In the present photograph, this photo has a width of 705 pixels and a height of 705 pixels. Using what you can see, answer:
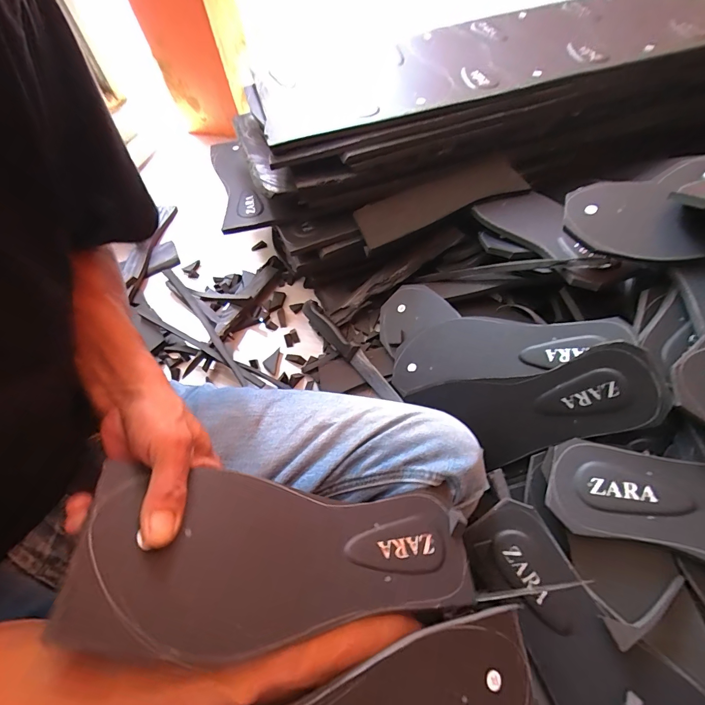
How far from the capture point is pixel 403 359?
1.574ft

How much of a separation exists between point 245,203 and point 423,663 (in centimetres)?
58.7

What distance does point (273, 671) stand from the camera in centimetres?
21.4

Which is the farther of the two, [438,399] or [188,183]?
[188,183]

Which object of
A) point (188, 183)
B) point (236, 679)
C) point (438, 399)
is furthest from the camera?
point (188, 183)

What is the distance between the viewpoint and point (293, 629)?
21.9cm

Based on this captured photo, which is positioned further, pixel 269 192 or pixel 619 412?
pixel 269 192

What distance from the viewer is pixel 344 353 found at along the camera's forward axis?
19.98 inches

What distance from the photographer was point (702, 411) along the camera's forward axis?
0.934ft

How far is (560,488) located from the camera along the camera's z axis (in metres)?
0.331

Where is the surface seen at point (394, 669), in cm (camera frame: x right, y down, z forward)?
(2.7, 20.2, 23.8)

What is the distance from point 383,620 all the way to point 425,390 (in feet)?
0.783

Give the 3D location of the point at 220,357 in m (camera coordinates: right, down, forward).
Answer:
(-0.184, 0.007, 0.521)

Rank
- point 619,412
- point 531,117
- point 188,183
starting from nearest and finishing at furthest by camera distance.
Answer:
point 619,412 → point 531,117 → point 188,183

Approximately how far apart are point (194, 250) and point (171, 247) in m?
0.498

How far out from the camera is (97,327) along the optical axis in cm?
29.0

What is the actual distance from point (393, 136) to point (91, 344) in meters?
0.426

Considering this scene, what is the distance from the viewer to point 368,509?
0.283 m

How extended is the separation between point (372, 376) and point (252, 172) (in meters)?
0.348

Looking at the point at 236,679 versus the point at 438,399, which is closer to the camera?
the point at 236,679

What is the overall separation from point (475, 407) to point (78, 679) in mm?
363

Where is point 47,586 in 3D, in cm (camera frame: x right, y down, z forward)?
(-22.2, 17.0, 27.2)

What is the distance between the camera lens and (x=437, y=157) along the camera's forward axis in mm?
510
